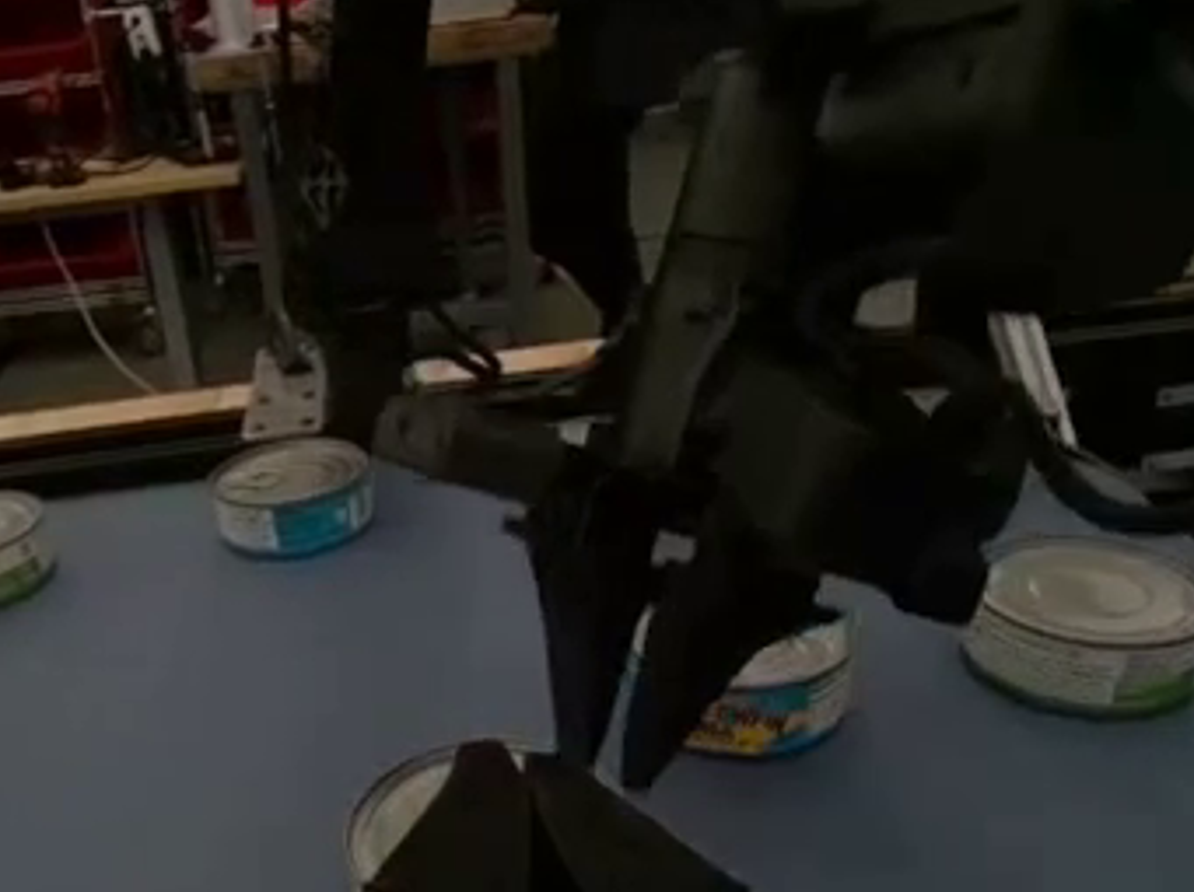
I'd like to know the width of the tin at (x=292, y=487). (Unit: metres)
About 0.078 m, judging by the image.

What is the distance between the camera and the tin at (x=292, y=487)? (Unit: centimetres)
59.2 cm.

